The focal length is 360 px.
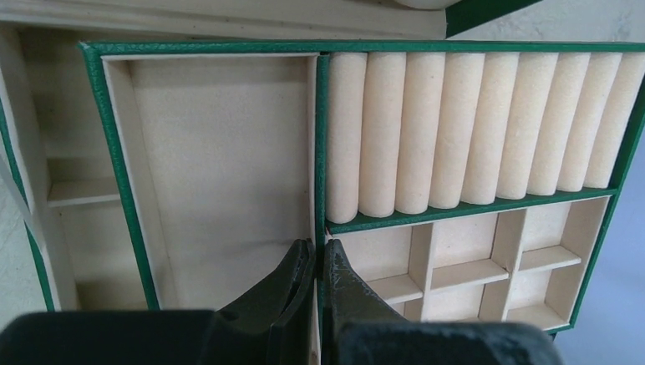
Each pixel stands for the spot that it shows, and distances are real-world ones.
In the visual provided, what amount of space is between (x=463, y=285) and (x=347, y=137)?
0.327 ft

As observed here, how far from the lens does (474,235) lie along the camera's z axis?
0.177 meters

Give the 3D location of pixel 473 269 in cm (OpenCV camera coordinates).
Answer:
(7.7, 4.4, 17.8)

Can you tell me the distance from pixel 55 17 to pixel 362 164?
0.122m

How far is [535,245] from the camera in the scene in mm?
188

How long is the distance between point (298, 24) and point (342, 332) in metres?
0.172

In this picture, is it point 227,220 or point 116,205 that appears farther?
point 116,205

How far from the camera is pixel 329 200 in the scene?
0.446 ft

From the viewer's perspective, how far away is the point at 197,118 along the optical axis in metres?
0.125

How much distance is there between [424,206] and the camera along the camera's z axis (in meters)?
0.146

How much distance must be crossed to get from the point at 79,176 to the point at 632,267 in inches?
27.98

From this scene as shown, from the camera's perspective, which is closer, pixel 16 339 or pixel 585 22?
pixel 16 339

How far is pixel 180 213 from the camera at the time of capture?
0.445ft

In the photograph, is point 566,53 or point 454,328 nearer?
point 454,328

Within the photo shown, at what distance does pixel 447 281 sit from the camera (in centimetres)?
17.1

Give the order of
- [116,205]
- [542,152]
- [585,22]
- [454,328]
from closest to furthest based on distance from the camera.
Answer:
1. [454,328]
2. [542,152]
3. [116,205]
4. [585,22]

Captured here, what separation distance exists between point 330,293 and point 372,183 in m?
0.059

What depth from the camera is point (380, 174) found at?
0.135 metres

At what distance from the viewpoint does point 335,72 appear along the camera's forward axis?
119 millimetres

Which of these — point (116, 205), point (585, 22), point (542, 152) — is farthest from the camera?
point (585, 22)

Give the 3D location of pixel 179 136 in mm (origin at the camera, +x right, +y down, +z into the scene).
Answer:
(-49, -16, 125)

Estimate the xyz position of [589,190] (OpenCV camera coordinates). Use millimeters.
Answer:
(126, 4, 162)

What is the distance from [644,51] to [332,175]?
13.8cm
